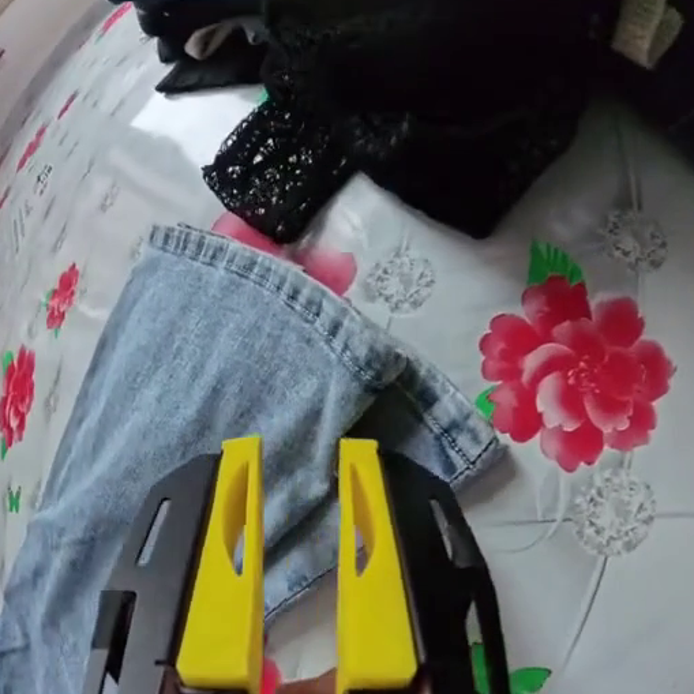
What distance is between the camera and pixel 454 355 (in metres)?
0.188

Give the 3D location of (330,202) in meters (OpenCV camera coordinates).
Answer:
(-0.008, -0.093, 0.246)

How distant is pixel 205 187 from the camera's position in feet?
1.036

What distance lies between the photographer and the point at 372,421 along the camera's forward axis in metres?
0.188

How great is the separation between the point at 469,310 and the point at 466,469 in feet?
0.258

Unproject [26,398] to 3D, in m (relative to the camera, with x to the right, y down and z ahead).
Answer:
(-0.420, 0.042, 0.396)

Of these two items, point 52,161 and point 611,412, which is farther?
point 52,161

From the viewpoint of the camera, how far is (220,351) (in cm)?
22.8

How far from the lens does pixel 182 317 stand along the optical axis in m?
0.257

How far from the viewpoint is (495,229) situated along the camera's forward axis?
200 millimetres

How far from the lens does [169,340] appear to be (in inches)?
10.07

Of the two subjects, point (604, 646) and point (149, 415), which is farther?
point (149, 415)

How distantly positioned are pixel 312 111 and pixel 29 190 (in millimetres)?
785

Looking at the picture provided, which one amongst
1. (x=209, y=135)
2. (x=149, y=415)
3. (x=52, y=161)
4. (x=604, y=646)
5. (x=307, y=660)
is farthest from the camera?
(x=52, y=161)

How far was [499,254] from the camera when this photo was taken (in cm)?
19.5

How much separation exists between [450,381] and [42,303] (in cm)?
53.1

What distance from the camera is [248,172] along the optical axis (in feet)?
0.903

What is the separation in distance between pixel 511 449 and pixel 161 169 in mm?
403

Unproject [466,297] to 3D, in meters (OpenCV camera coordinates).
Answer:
(0.060, -0.026, 0.195)

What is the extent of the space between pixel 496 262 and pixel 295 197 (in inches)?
5.05

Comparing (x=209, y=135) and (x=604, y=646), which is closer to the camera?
(x=604, y=646)

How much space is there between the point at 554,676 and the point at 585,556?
5.8 centimetres

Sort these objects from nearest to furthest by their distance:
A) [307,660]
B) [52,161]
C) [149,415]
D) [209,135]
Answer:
[307,660] → [149,415] → [209,135] → [52,161]
